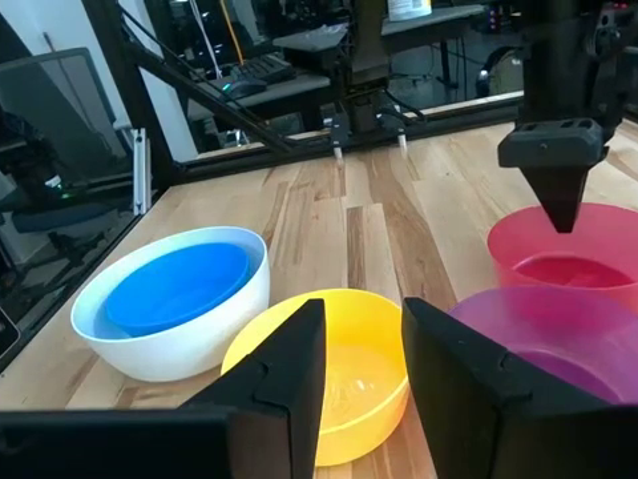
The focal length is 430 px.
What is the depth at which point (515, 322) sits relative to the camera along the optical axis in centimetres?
27.3

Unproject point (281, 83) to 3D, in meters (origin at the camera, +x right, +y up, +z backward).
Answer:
(-0.100, 0.415, -1.149)

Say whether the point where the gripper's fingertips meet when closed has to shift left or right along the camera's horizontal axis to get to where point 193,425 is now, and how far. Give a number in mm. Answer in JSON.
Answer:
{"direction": "left", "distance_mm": 23}

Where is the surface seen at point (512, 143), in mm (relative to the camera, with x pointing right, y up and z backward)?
(123, 61, -270)

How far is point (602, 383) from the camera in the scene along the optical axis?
242 mm

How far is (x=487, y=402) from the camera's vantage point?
0.06 meters

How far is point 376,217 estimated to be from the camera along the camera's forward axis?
49.8cm

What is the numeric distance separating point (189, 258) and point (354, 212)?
8.04 inches

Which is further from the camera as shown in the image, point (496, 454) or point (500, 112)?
point (500, 112)

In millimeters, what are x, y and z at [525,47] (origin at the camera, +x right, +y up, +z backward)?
(137, 128, -282)

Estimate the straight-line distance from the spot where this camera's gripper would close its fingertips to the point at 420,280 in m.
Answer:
0.28

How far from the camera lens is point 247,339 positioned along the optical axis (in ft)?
0.94

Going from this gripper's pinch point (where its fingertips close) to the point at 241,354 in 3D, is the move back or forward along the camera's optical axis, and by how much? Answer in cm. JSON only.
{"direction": "forward", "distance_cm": 17.1}

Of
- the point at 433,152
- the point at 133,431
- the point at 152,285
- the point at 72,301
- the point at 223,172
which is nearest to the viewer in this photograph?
the point at 133,431

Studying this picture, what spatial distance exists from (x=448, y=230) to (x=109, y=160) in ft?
2.21

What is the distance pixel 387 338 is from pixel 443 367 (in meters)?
0.21

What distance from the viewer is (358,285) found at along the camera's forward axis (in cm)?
38.7

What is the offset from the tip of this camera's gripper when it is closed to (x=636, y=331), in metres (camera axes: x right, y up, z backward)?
(0.160, -0.031, -0.120)

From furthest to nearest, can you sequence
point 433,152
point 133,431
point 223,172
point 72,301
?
1. point 223,172
2. point 433,152
3. point 72,301
4. point 133,431

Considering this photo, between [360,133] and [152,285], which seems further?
[360,133]

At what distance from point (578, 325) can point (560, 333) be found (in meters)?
0.01

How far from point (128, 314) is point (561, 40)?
380 millimetres

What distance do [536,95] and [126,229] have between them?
543 mm

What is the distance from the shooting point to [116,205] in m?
0.77

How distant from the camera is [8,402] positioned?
343 mm

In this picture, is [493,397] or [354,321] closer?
[493,397]

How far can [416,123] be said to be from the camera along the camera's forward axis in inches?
28.32
